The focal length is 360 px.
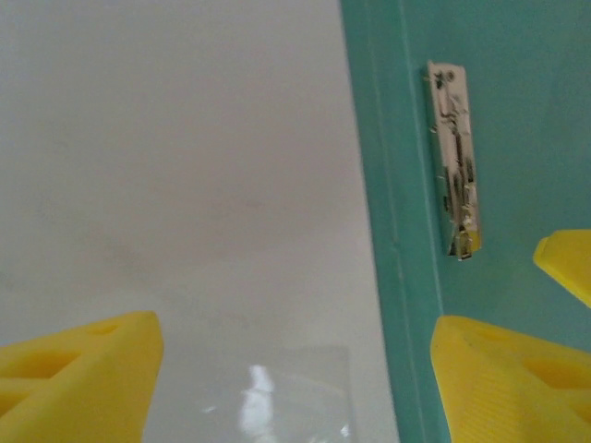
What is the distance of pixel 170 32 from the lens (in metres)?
0.131

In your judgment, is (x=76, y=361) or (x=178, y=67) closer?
(x=76, y=361)

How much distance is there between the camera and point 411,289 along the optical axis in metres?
0.181

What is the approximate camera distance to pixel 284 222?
5.96 inches

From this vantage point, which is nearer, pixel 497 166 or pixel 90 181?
pixel 90 181

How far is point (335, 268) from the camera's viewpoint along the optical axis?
0.532 ft

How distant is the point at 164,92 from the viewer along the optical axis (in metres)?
0.131

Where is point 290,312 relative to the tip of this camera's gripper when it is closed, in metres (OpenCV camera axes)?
(-0.003, 0.009, 0.058)

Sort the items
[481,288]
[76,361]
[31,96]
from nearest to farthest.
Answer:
[76,361] < [31,96] < [481,288]

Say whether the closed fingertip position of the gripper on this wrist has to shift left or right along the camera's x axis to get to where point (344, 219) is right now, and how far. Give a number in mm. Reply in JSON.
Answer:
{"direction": "right", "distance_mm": 22}

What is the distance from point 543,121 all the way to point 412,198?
120mm

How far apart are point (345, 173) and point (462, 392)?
0.105 metres

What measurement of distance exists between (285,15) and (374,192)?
0.086 metres

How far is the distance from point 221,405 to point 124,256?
2.72 inches

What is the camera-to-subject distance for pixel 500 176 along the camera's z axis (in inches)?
8.21

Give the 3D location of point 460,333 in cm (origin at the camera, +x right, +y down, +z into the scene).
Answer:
(3.7, 2.5, 7.9)

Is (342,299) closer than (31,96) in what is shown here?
No

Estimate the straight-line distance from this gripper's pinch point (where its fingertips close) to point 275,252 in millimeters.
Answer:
57

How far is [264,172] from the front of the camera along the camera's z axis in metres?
0.147

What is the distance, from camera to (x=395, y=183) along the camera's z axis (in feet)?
0.577

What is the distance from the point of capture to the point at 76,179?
0.119m

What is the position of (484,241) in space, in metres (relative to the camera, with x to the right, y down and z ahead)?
(0.107, 0.012, 0.203)

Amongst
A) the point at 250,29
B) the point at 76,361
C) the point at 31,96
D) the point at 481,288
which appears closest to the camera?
the point at 76,361

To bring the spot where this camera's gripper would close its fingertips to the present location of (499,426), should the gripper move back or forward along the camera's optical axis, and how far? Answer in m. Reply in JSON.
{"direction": "back", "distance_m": 0.031}

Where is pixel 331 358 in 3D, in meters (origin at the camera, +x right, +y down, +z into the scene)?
(0.017, 0.062, 0.162)

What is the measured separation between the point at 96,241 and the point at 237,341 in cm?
6.4
